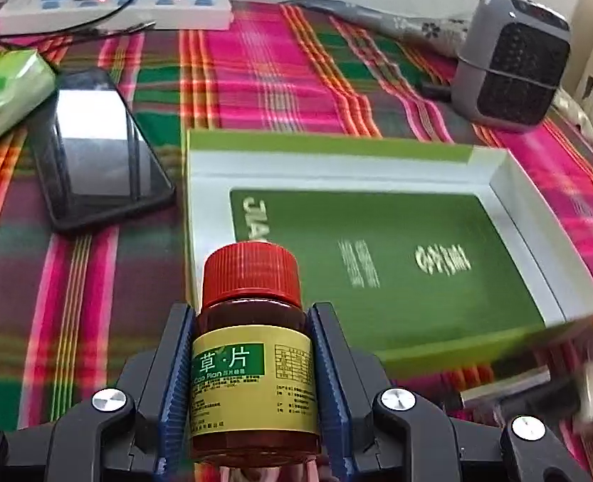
- Give an estimate of the distance between the surface at 220,137 and the surface at 400,476. In cm, please.
= 21.6
- How far does the surface at 563,463 sit from the surface at 42,267 in cm?
= 22.7
- What distance separates the surface at 185,19 from the surface at 333,448 in cm?
= 43.6
- From where the camera stands, is the surface at 220,137 or the surface at 400,476 closer?
= surface at 400,476
- Which is closer to the camera if you compare the surface at 333,448 and the surface at 185,19?
= surface at 333,448
- The surface at 49,143 is how far from the camera in cm?
= 24.4
- Which of these two is further from the camera: the surface at 42,267, the surface at 563,463?
= surface at 42,267
